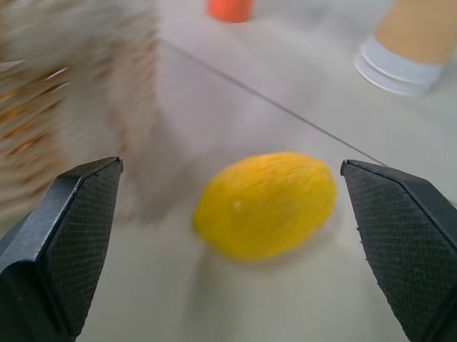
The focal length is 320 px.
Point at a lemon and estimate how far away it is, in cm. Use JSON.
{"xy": [265, 204], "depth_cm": 14.2}
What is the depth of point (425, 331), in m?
0.063
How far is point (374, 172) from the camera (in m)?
0.085
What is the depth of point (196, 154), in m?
0.203
